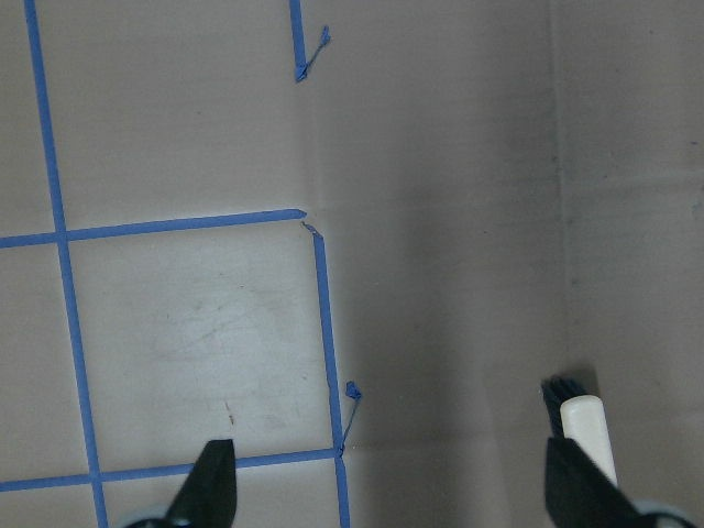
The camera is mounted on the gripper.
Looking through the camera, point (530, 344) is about 0.498 m away.
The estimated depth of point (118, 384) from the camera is 0.485 m.
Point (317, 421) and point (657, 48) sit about 0.472 m from each other.
